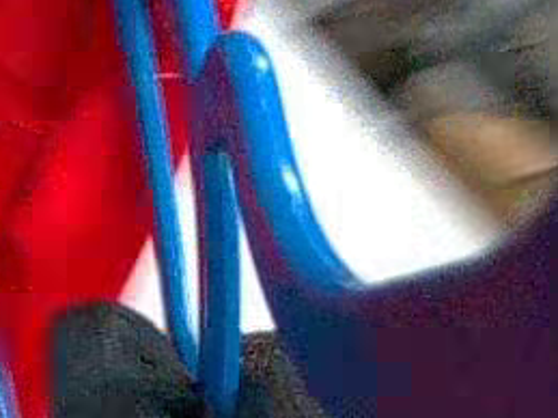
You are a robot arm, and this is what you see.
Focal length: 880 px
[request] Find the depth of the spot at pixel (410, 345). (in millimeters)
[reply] roughly 59 mm
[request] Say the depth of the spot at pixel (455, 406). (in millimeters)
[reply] roughly 56 mm
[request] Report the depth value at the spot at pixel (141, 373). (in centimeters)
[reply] roughly 7.7 cm
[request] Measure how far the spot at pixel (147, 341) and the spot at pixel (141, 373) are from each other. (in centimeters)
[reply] roughly 0.7 cm
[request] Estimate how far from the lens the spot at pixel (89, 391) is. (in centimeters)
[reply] roughly 7.5 cm
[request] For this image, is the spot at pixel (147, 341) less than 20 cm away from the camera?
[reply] yes
